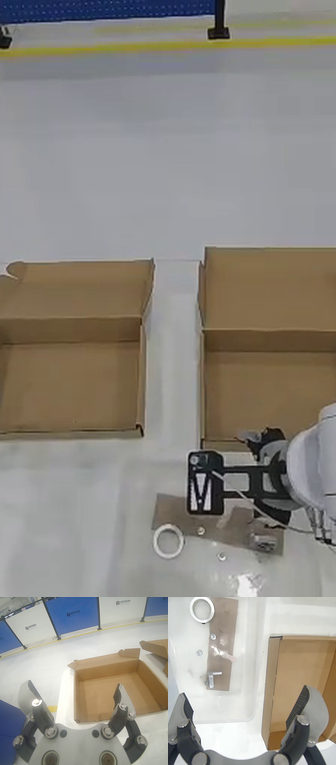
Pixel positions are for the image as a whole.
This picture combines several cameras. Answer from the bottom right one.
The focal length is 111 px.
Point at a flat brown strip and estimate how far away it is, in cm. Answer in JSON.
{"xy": [222, 627], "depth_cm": 24.9}
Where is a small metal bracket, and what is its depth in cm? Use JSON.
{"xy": [212, 678], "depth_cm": 28.7}
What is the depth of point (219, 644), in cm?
26.1
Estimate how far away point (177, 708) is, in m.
0.098
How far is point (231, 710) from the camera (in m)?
0.338
